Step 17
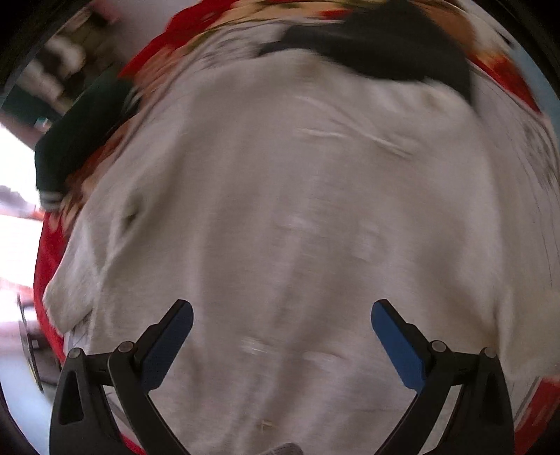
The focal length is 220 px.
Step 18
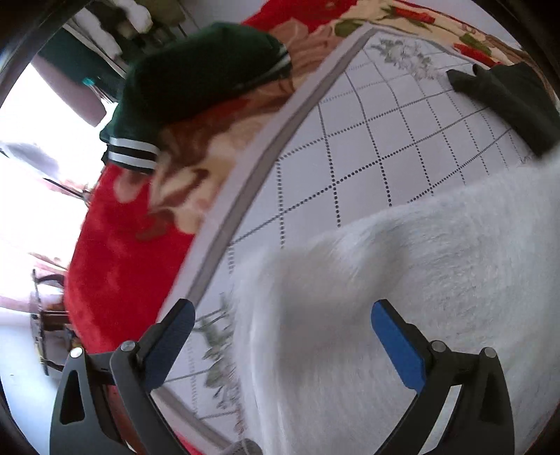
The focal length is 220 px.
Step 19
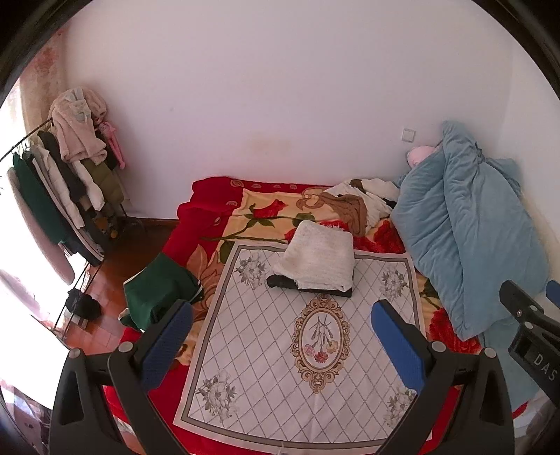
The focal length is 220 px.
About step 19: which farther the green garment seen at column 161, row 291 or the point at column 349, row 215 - the point at column 349, row 215
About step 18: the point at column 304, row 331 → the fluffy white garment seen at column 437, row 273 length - 13.8 cm
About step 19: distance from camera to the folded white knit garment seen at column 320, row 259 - 74.9 cm
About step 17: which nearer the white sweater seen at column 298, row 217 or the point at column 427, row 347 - the point at column 427, row 347
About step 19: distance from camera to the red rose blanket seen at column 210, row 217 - 110.6 cm
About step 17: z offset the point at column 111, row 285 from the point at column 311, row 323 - 3.1 cm
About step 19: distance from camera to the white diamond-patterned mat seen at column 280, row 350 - 64.5 cm
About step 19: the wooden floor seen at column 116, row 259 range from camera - 150.5 cm
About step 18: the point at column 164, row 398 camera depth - 19.0 cm
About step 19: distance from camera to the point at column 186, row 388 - 52.6 cm
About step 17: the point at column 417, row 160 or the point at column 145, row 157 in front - the point at column 417, row 160
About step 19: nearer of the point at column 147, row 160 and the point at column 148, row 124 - the point at column 148, row 124
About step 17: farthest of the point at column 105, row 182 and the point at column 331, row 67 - the point at column 105, row 182
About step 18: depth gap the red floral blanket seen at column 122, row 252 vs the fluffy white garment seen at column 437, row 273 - 9.8 cm
